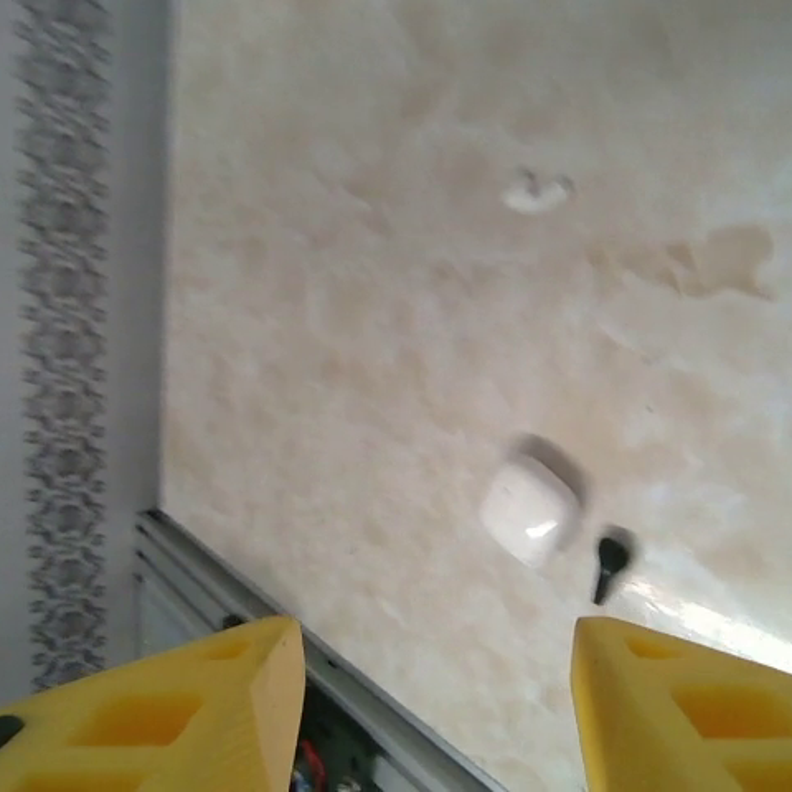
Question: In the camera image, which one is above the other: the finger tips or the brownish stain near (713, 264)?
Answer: The brownish stain near (713, 264).

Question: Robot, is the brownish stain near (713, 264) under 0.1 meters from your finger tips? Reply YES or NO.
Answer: NO.

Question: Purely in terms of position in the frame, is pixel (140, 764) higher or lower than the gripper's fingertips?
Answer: Lower.

